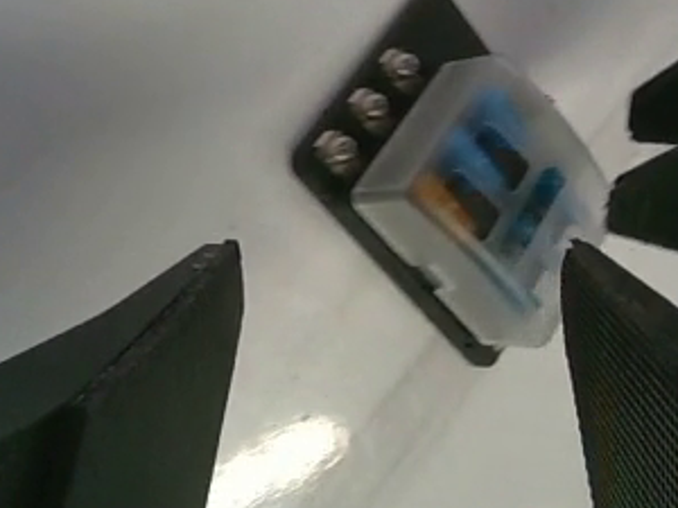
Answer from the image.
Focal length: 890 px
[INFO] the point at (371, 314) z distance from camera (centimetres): 23.2
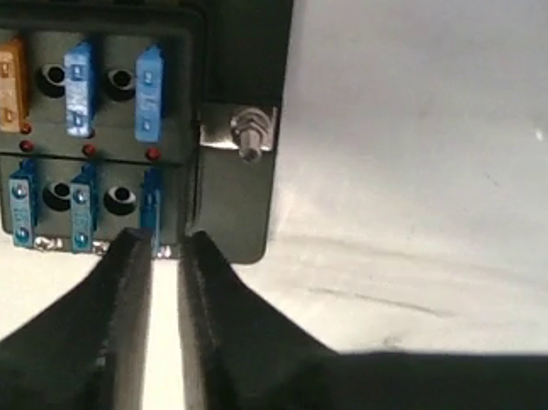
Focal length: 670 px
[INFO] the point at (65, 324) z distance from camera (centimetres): 8.7
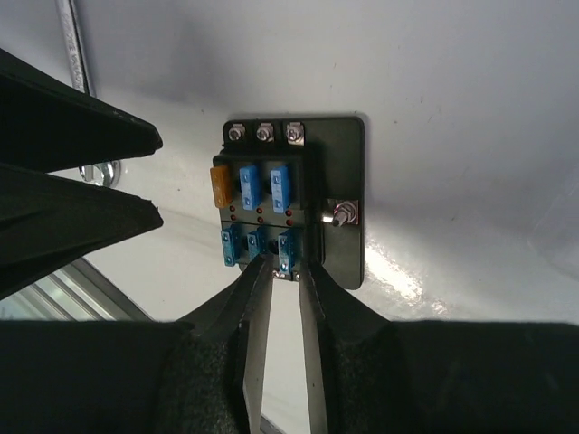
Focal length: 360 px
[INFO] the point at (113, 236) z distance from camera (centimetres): 13.6
